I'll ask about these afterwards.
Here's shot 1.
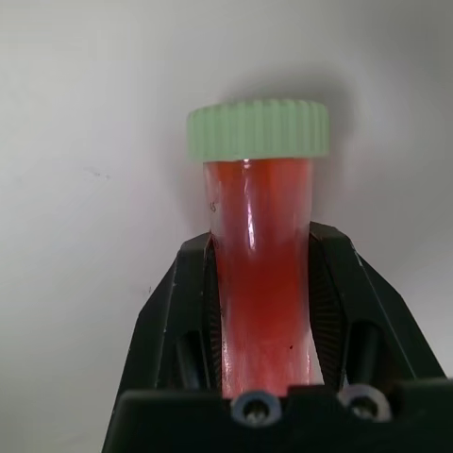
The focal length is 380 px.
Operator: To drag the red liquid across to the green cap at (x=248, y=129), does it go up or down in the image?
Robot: up
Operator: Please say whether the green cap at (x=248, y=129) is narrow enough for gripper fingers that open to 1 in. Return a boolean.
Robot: true
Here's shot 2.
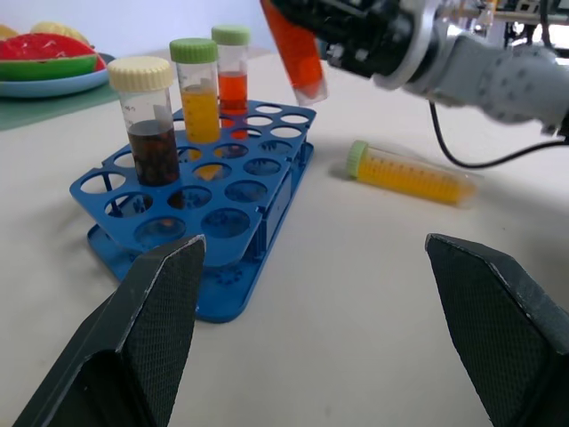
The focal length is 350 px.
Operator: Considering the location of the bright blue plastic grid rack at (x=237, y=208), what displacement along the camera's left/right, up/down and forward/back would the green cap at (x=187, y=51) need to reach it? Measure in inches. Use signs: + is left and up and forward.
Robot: -1.6, -4.5, -1.3
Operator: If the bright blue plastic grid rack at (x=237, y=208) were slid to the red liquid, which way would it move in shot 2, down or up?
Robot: up
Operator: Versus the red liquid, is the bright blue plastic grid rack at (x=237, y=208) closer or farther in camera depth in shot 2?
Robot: closer
